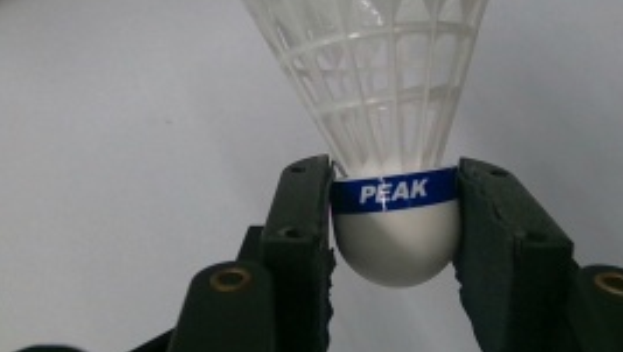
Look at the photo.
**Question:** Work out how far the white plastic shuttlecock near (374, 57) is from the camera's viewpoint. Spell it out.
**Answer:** eight centimetres

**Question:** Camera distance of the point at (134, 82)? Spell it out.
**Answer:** twenty-four centimetres

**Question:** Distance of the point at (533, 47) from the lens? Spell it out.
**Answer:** twenty centimetres

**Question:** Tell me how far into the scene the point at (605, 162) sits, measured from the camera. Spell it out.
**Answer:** eighteen centimetres

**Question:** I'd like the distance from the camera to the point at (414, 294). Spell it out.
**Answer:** seventeen centimetres

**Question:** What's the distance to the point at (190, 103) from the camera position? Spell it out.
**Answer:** twenty-three centimetres

